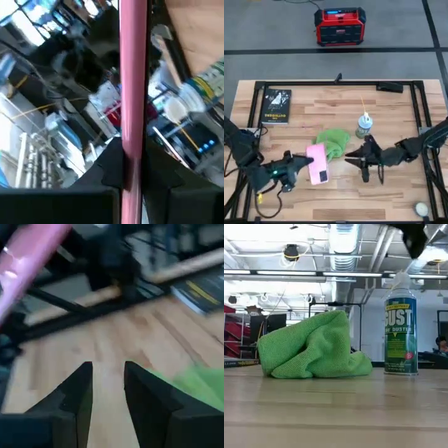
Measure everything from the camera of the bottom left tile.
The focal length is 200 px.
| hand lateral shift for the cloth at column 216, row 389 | Right by 17.7 centimeters |
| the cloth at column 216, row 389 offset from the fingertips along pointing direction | 15.9 centimeters |
